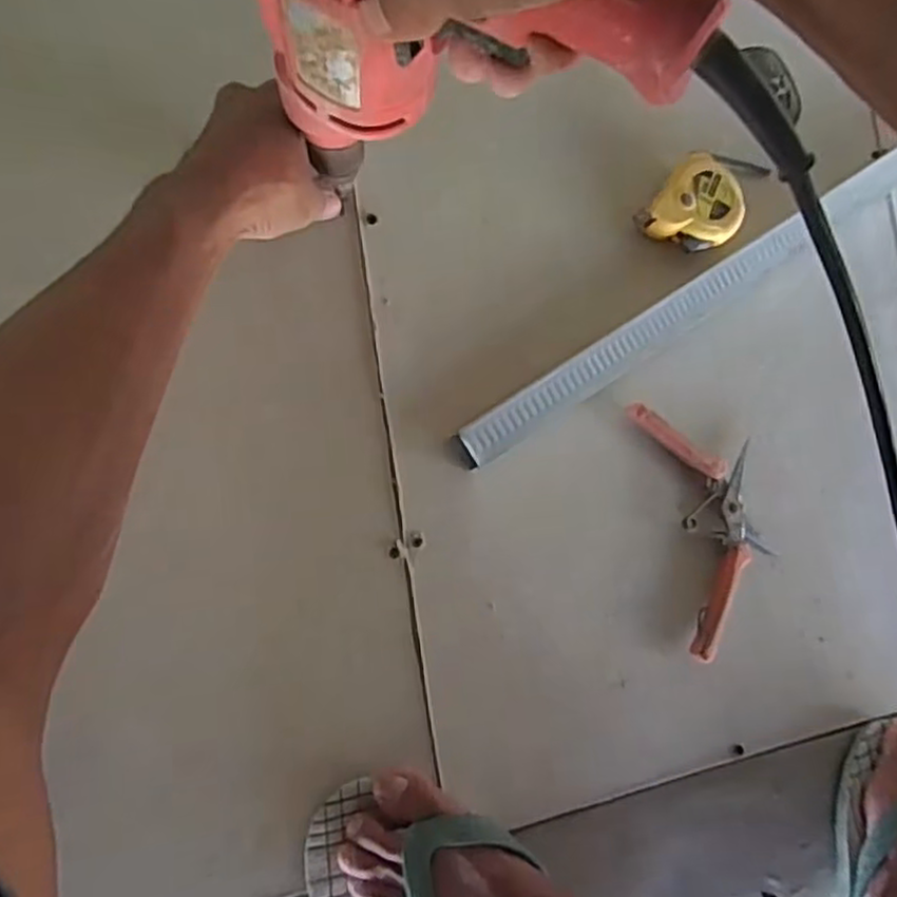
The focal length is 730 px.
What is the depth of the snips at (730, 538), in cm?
55.9
